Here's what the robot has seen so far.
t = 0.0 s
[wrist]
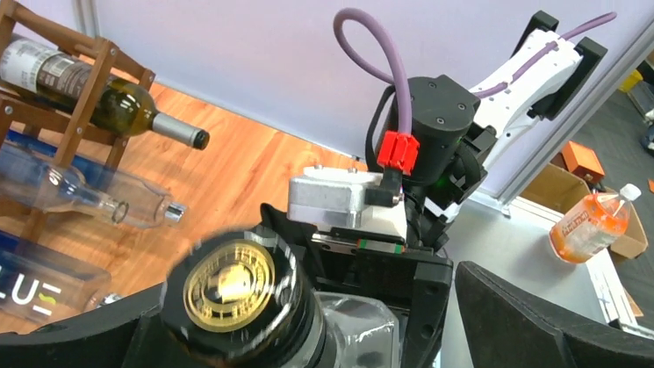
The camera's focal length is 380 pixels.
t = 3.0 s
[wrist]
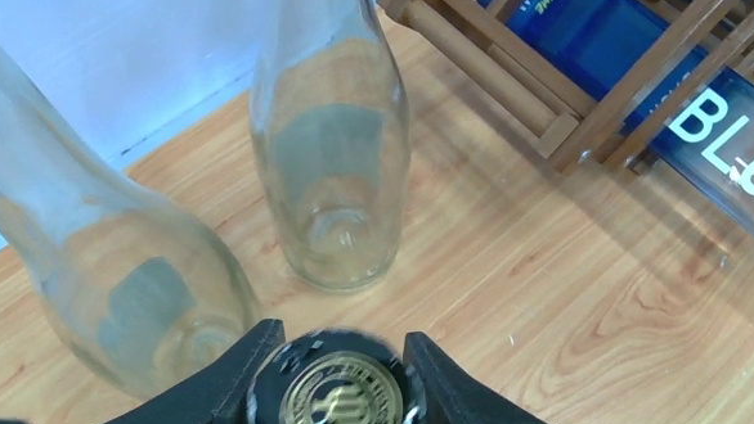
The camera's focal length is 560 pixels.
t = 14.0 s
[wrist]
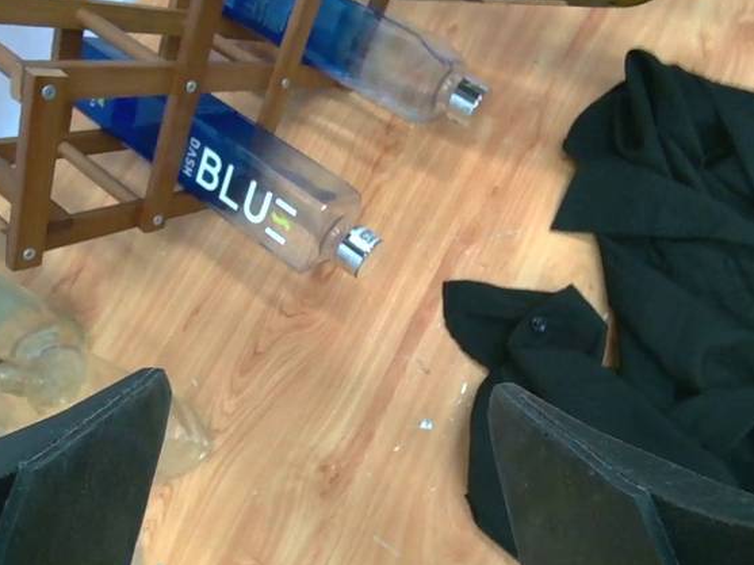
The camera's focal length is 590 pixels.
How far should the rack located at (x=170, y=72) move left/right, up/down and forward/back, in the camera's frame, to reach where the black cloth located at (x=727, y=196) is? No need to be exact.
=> Right by 40 cm, down by 7 cm, forward by 6 cm.
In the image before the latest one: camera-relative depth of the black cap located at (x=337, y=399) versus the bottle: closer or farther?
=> Closer.
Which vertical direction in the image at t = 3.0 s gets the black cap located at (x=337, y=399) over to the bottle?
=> Up.
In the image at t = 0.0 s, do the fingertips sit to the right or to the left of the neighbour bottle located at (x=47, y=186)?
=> Right.
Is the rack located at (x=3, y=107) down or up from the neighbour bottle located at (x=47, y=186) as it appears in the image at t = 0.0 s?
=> Up.
